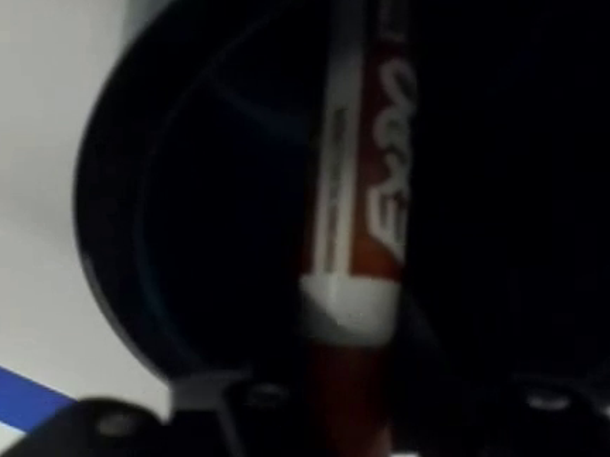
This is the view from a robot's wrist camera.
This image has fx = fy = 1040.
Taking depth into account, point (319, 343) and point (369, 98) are 4.0 centimeters apart.
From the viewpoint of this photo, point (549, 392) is 13.5 centimeters away.
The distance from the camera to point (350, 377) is 16.5 centimeters.
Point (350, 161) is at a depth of 16.7 centimeters.
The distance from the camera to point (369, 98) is 16.8 centimeters.
